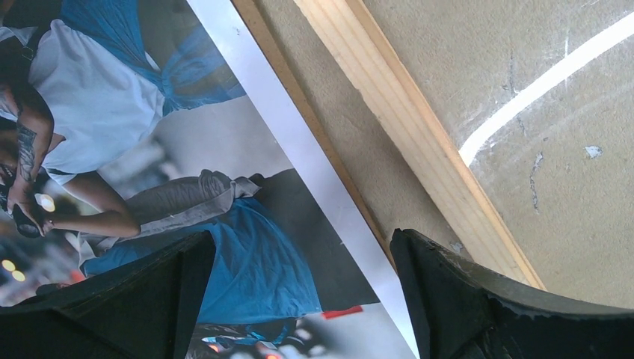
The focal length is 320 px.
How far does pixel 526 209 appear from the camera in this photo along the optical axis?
149 millimetres

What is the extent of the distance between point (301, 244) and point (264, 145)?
0.055 metres

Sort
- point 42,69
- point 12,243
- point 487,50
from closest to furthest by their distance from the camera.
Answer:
point 487,50 → point 42,69 → point 12,243

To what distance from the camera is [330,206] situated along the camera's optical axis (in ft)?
0.513

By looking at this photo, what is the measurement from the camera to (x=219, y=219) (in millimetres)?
168

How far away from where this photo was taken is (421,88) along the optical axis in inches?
5.30

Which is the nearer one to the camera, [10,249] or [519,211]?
[519,211]

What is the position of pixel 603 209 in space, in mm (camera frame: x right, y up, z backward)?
(129, -12, -145)

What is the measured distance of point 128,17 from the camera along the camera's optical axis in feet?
0.440

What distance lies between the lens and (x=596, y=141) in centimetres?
13.4

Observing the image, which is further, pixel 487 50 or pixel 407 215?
pixel 407 215

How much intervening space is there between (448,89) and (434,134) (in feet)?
0.070

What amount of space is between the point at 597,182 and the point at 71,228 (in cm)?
27.1

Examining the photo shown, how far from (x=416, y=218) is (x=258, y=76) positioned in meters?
0.099

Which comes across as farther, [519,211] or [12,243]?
[12,243]

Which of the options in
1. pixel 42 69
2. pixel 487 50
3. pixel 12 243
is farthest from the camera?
pixel 12 243

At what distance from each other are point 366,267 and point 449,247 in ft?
0.142

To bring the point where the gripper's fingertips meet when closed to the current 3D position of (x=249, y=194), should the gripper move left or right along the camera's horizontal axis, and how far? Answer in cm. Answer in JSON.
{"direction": "left", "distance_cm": 2.8}

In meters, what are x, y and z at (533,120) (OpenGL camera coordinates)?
(0.089, 0.026, -0.134)

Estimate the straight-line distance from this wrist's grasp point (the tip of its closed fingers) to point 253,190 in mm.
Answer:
35

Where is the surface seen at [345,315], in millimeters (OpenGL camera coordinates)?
(14, -75, -182)

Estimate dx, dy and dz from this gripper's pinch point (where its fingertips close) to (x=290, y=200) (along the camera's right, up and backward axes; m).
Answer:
(-0.008, 0.016, -0.010)

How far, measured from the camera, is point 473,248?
0.476 ft

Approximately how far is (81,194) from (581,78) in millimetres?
243

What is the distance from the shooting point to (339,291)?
0.576 ft

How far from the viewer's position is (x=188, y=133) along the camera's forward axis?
151 millimetres

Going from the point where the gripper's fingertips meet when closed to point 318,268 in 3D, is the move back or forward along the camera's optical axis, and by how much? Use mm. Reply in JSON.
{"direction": "forward", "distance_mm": 24}
